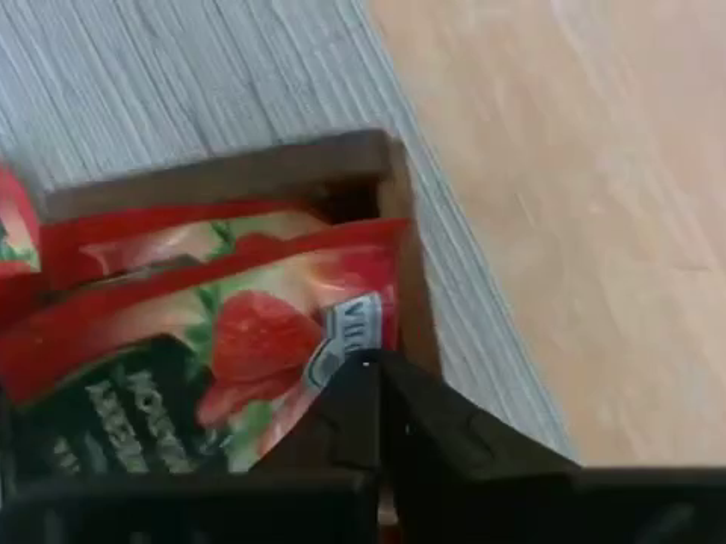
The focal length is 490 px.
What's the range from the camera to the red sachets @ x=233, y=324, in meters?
0.095
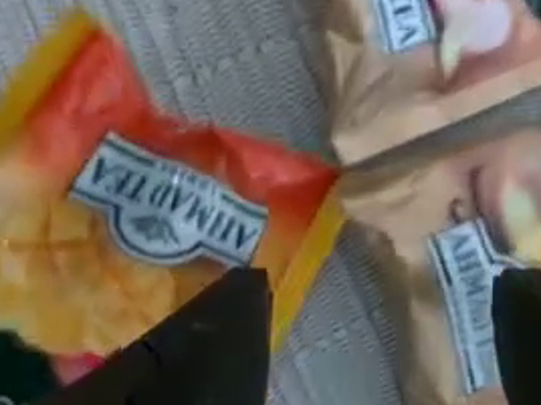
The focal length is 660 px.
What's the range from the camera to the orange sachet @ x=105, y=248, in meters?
0.110
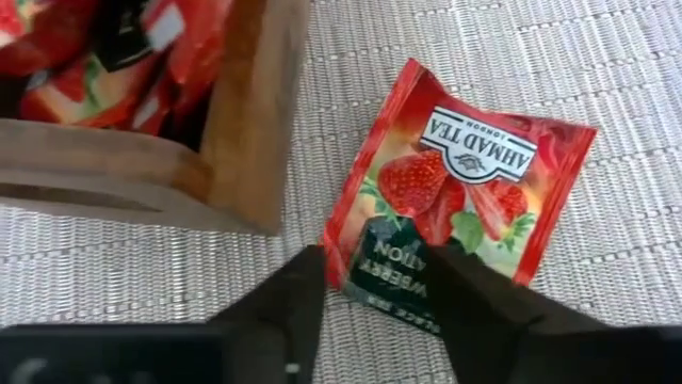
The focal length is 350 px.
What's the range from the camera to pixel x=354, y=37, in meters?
0.157
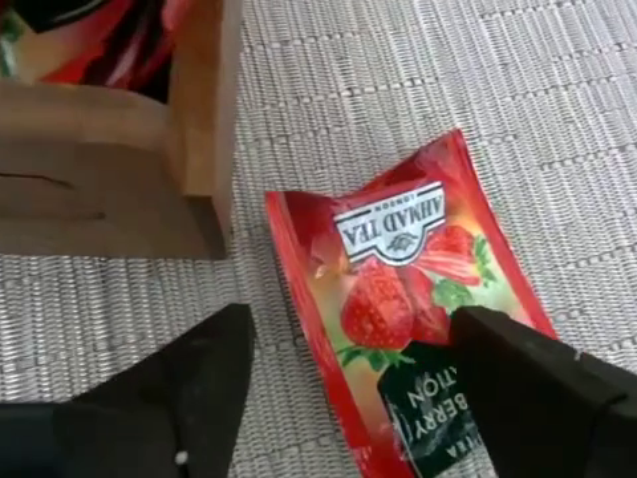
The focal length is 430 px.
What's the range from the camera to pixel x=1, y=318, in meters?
0.128
